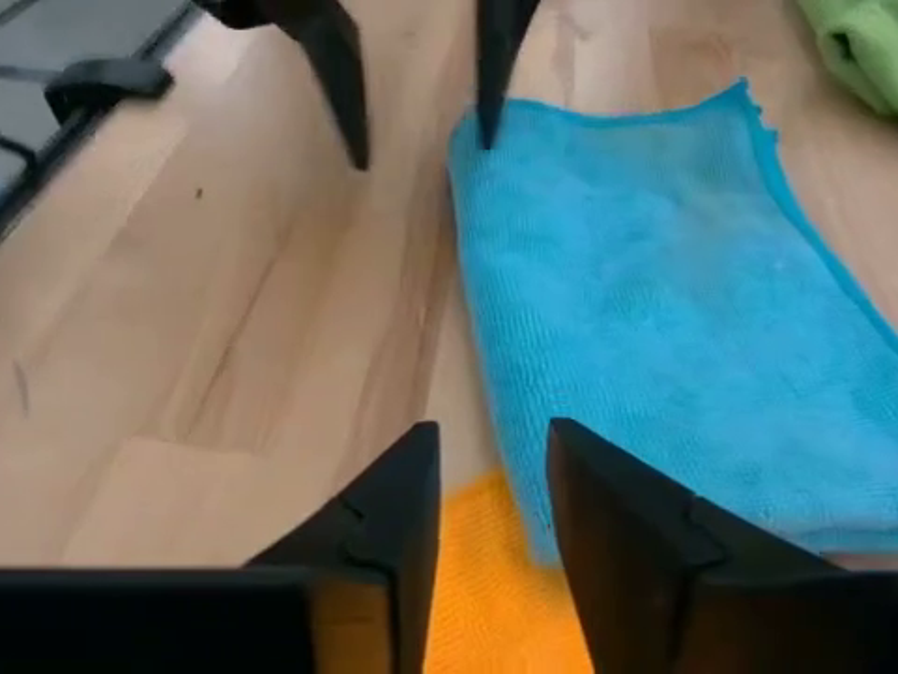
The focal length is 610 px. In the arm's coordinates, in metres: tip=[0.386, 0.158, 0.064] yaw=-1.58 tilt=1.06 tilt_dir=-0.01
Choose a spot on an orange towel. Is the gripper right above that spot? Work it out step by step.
Orange towel: pixel (502, 615)
Where the gripper would land: (473, 579)
Gap right in the image: about 0.007 m
Gap up in the image: about -0.010 m
Image right, in the arm's axes = (cos(yaw), sin(yaw)) = (cos(-1.58), sin(-1.58)) = (-0.009, -1.000)
Image up, in the arm's axes = (-sin(yaw), cos(yaw)) = (1.000, -0.009)
Move = gap right * image right + gap up * image up = 0.007 * (-0.009, -1.000) + (-0.010) * (1.000, -0.009) = (-0.010, -0.007) m
Target = tip + move = (0.386, 0.158) + (-0.010, -0.007) = (0.376, 0.151) m
Length of the move = sqrt((-0.010)^2 + (-0.007)^2) = 0.012 m
Lined up (within 0.02 m)? 0.012 < 0.02, so yes
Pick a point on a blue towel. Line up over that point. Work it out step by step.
Blue towel: pixel (678, 324)
Where the gripper would land: (473, 579)
Gap right in the image: about 0.079 m
Gap up in the image: about 0.091 m
Image right, in the arm's axes = (cos(yaw), sin(yaw)) = (cos(-1.58), sin(-1.58)) = (-0.009, -1.000)
Image up, in the arm's axes = (-sin(yaw), cos(yaw)) = (1.000, -0.009)
Move = gap right * image right + gap up * image up = 0.079 * (-0.009, -1.000) + 0.091 * (1.000, -0.009) = (0.090, -0.080) m
Target = tip + move = (0.386, 0.158) + (0.090, -0.080) = (0.476, 0.078) m
Length of the move = sqrt(0.090^2 + (-0.080)^2) = 0.120 m
Already lined up (within 0.02 m)? 0.120 >= 0.02, so no
